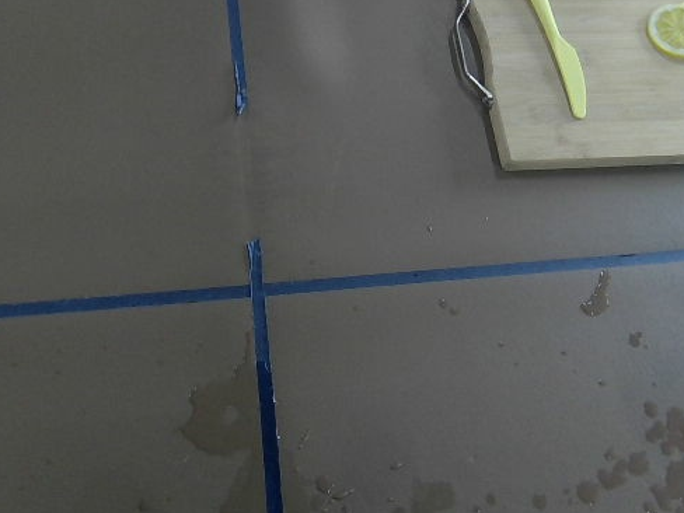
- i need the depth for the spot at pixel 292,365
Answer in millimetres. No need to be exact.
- 468 mm
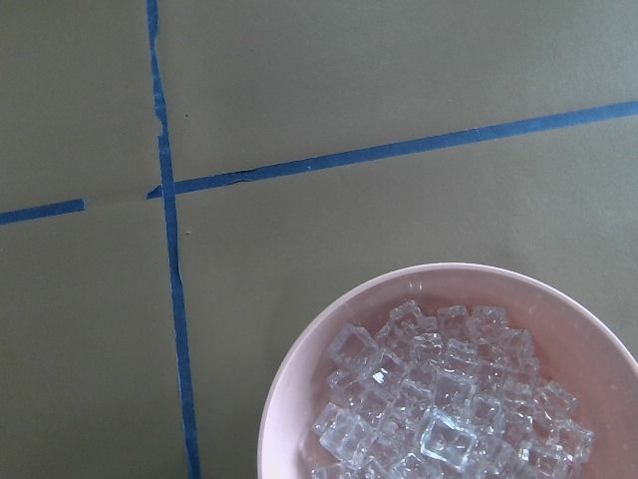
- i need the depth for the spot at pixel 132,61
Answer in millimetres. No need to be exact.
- 388 mm
